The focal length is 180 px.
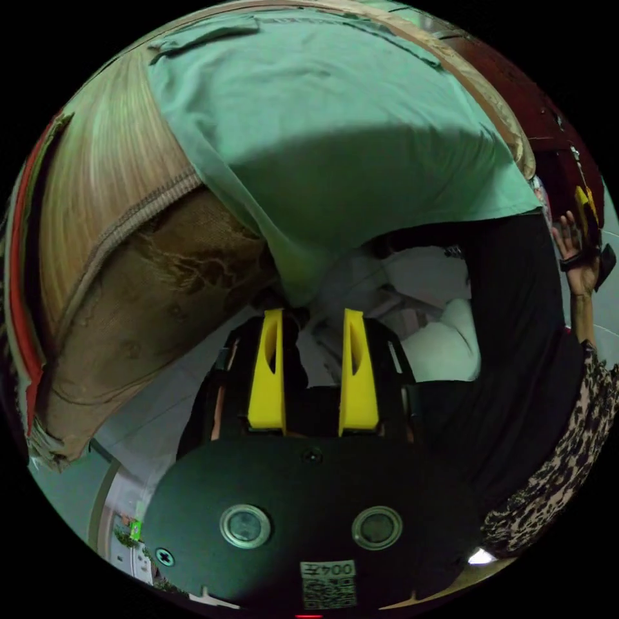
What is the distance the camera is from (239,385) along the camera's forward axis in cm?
7.1

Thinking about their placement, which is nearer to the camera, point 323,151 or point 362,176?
point 323,151

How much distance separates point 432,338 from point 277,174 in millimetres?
343

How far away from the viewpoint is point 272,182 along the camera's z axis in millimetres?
91

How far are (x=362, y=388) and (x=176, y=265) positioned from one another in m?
0.13

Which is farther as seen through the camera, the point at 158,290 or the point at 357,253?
the point at 357,253

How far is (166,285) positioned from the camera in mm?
100

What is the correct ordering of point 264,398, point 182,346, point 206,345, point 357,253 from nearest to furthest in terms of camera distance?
point 264,398
point 182,346
point 206,345
point 357,253

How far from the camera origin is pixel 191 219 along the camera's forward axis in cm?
8.3

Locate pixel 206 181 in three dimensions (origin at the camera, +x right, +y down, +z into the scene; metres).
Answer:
(-0.055, -0.070, 0.071)

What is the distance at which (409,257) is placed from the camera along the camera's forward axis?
82.1cm

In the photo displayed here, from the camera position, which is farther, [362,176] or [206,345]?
[206,345]

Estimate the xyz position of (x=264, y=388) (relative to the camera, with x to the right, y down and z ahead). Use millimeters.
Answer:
(-20, 30, 71)

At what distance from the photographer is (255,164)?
0.08m

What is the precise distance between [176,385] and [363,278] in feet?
3.13

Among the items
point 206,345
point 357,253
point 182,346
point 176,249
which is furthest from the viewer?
point 357,253

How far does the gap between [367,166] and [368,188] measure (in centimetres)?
2.1

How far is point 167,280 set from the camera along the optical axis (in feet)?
0.32

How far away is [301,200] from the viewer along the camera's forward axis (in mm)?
111

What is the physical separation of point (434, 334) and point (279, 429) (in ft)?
1.12

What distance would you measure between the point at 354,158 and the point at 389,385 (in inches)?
5.59

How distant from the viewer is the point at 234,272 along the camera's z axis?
0.13m

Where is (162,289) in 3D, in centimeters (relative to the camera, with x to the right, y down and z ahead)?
(-10.3, -1.8, 10.0)
